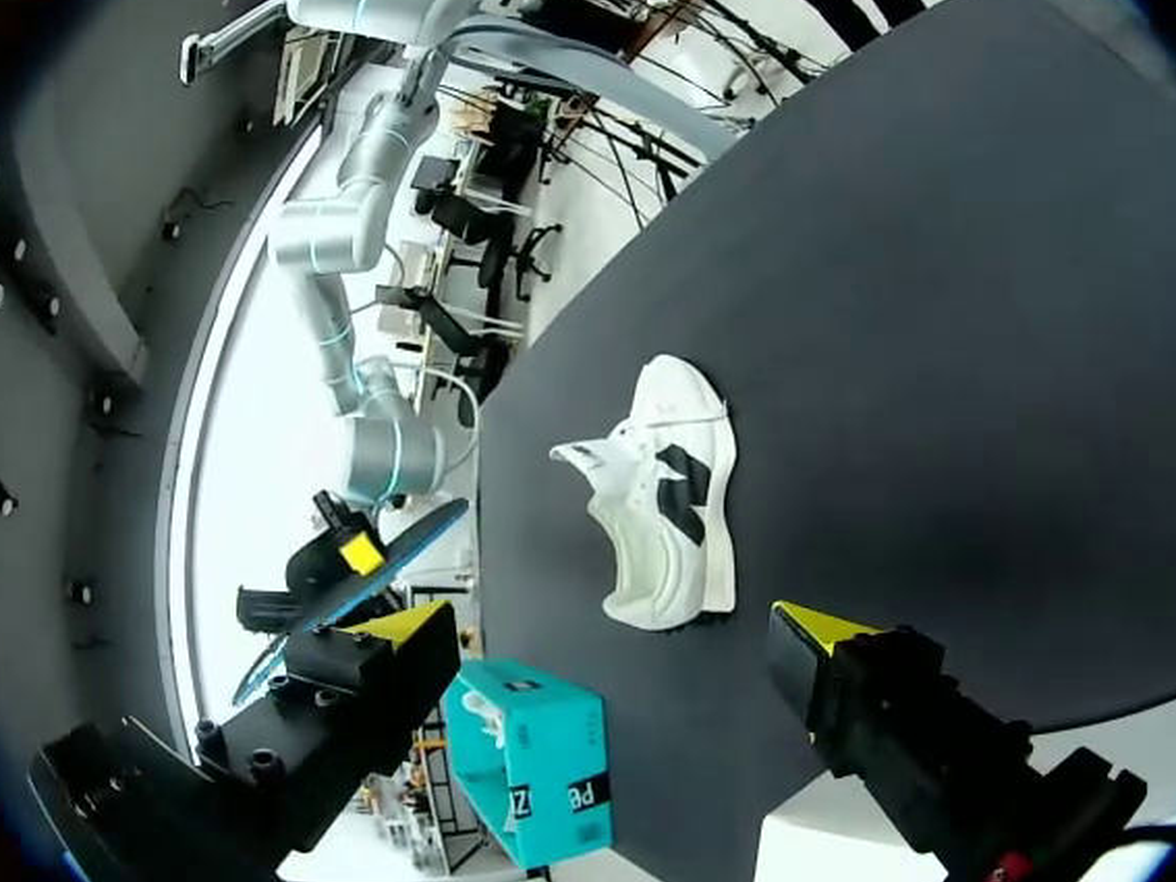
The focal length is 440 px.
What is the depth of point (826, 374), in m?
0.352
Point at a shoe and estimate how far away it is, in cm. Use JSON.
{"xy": [656, 476], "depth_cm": 40.8}
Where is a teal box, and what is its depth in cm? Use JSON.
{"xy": [527, 756], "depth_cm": 47.5}
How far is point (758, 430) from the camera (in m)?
0.413
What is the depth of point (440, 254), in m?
3.352
